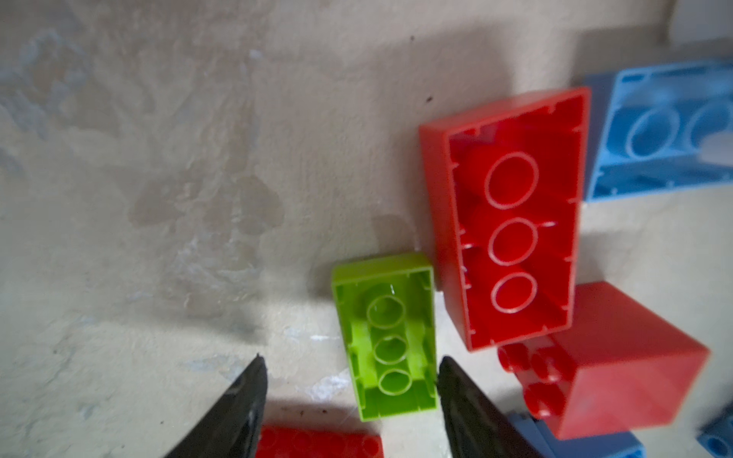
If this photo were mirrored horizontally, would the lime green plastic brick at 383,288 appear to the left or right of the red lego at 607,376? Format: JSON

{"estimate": "right"}

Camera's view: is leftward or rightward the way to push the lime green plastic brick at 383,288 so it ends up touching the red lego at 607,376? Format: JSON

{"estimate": "rightward"}

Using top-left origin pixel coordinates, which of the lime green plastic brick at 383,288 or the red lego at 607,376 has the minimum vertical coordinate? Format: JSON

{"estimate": "the lime green plastic brick"}

